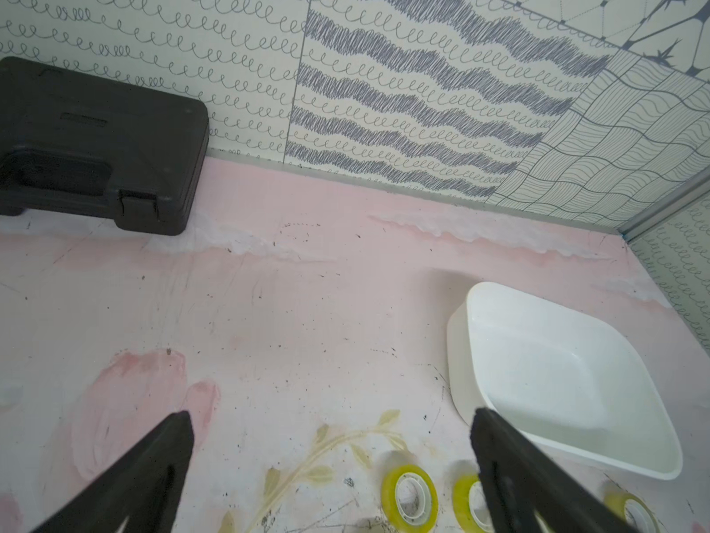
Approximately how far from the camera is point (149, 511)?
0.08 metres

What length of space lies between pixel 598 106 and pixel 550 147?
0.249 feet

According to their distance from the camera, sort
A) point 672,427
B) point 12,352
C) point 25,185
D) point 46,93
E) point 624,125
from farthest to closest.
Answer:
point 624,125
point 672,427
point 46,93
point 25,185
point 12,352

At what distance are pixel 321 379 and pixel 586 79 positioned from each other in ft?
1.74

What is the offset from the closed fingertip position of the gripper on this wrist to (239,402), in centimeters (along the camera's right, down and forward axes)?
(-10.4, 7.3, 18.5)

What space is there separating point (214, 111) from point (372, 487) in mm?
481

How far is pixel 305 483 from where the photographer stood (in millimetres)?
267

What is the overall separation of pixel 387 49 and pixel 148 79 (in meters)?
0.32

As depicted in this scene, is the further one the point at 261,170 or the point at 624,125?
the point at 624,125

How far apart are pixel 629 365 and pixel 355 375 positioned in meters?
0.36

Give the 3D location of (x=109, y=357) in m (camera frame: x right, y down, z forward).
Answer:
(-0.228, 0.079, 0.263)

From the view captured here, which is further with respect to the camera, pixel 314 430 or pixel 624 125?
pixel 624 125

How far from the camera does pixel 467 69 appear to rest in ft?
1.37

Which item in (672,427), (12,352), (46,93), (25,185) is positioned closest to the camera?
(12,352)

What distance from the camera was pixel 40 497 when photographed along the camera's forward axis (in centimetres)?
20.4

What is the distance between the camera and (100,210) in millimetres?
294

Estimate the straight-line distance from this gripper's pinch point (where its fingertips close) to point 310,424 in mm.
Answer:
222

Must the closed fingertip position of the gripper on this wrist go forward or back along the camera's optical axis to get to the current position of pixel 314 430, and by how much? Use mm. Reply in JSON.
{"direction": "forward", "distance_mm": 195}

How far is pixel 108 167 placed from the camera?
0.30 meters

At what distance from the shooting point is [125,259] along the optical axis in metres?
0.31

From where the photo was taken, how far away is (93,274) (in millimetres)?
293

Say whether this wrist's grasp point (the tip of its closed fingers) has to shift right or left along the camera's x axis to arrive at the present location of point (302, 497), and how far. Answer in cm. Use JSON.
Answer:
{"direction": "left", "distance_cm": 3.9}

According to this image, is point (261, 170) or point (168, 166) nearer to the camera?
point (168, 166)

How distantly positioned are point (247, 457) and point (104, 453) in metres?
0.11

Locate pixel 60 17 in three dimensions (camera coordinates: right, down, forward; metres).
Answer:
(-0.342, -0.270, 0.314)

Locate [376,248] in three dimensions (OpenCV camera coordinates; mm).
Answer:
(29, -25, 445)

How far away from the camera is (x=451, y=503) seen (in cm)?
30.1
